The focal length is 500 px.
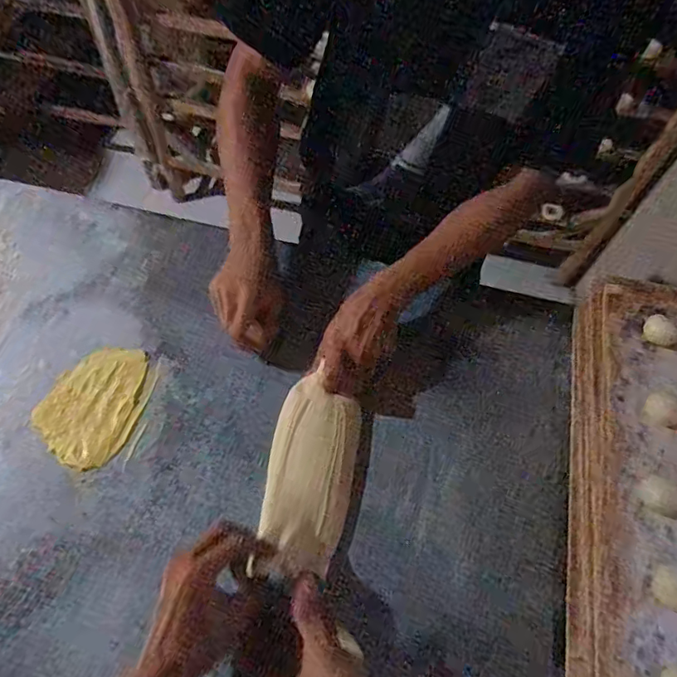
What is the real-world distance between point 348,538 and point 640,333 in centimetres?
39.1

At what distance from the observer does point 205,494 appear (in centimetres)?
52.2

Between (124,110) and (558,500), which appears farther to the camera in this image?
(124,110)

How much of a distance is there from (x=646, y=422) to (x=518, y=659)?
262mm

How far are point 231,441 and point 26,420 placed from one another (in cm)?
21.7

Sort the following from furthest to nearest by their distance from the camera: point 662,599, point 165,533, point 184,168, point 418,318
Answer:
point 184,168 > point 418,318 > point 165,533 > point 662,599

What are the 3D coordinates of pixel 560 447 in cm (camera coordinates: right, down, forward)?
(25.1, 12.3, 56.9)

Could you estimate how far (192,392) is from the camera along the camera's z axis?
0.58 m

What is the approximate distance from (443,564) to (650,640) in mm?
180

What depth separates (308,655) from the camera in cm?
39.9

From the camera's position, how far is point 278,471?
0.52 metres

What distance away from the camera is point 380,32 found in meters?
0.59

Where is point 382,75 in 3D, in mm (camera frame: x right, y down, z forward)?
(54, -323, 616)

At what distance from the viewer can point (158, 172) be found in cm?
174.7

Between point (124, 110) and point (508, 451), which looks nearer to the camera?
point (508, 451)

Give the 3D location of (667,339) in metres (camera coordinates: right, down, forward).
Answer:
(0.364, 0.001, 0.557)

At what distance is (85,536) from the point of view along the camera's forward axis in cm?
49.3

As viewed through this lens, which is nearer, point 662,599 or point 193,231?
point 662,599

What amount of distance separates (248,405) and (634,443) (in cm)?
40.5

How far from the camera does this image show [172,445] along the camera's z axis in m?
0.54

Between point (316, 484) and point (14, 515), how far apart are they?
29.7 centimetres

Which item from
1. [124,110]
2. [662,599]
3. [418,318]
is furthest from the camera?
[124,110]

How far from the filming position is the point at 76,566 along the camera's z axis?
480 millimetres
